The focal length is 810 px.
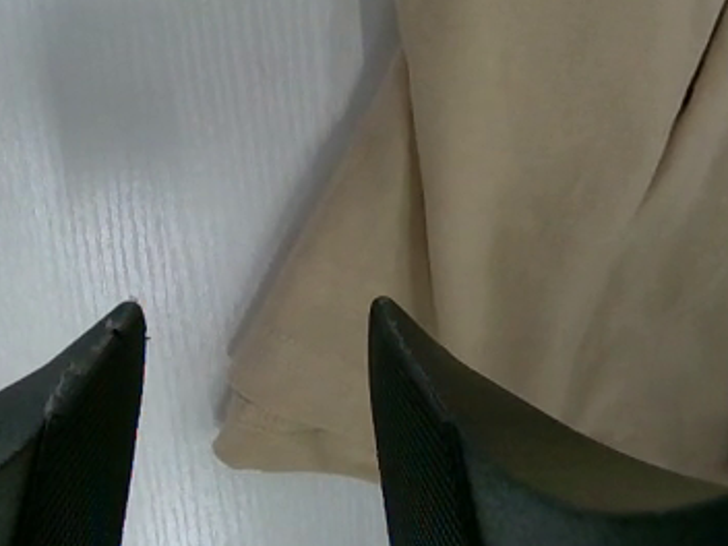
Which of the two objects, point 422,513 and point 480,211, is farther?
point 480,211

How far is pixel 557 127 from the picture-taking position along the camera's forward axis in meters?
0.230

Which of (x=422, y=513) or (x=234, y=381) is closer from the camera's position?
(x=422, y=513)

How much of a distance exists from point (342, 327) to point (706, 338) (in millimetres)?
119

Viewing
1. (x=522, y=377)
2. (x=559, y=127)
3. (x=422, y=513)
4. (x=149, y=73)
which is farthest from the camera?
(x=522, y=377)

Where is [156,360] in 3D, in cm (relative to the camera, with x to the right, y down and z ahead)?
(-6.1, 2.6, 23.5)

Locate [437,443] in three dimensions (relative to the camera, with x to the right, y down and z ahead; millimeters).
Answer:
(8, 18, 91)

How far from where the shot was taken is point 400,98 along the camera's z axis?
0.691 ft

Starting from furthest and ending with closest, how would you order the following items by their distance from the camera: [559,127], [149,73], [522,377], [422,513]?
[522,377] > [559,127] > [149,73] > [422,513]

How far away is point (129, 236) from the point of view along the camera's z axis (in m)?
0.218

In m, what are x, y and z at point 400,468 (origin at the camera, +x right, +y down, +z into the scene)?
(0.005, 0.027, 0.115)

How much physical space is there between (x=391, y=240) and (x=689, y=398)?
0.401ft

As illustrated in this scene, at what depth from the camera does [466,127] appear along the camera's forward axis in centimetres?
22.0

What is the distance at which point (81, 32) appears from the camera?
7.61 inches

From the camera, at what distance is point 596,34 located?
22.3 centimetres

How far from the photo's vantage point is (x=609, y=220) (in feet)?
0.809

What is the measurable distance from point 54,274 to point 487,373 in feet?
0.429

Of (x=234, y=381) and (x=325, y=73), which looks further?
(x=234, y=381)

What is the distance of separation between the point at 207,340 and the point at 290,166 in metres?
0.057

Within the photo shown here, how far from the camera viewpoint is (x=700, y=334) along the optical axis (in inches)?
10.67

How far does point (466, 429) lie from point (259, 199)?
0.468ft

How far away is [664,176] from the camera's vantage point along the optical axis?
0.804 feet

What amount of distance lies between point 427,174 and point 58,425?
0.148 metres
